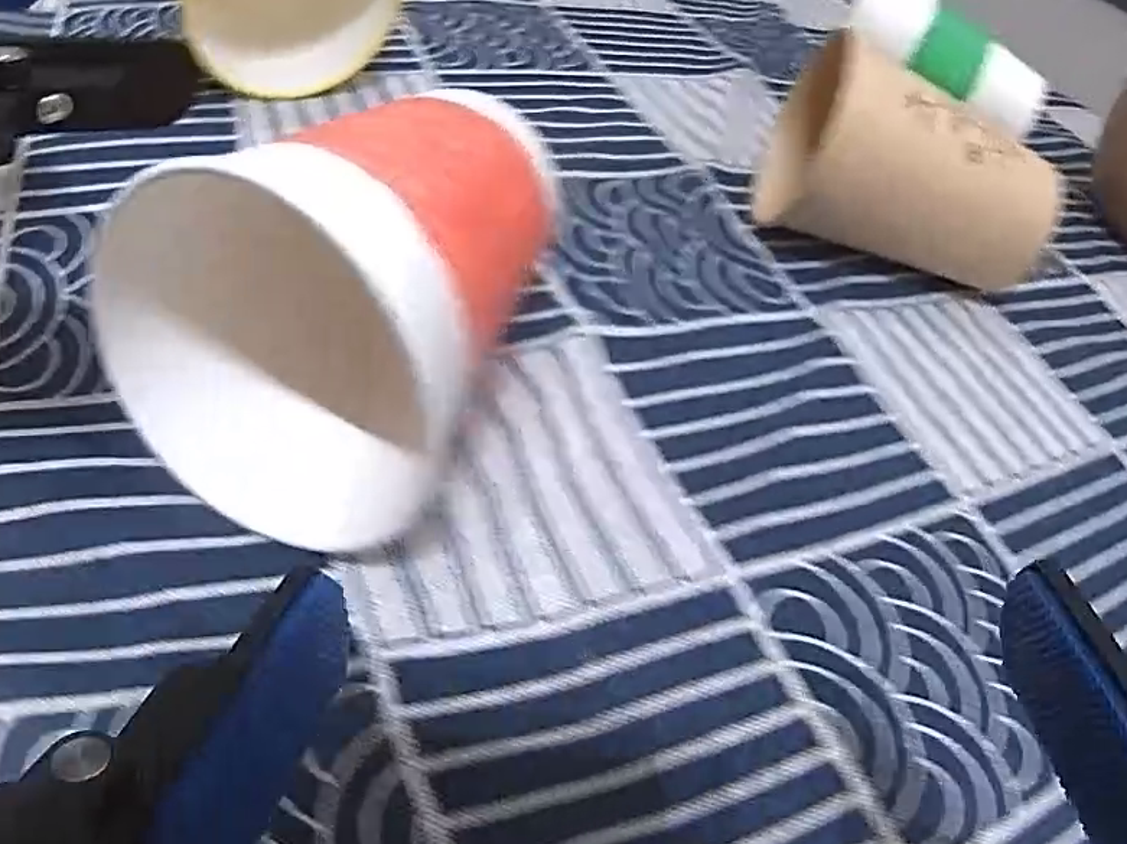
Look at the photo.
The tan cup seen at (878,165) width, in inches? No need to be exact. Answer in JSON.
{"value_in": 2}

The tan cup seen at (878,165) is how far from the orange-banded paper cup seen at (260,393), in inches? No need to be exact. Answer in JSON.
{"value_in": 7}

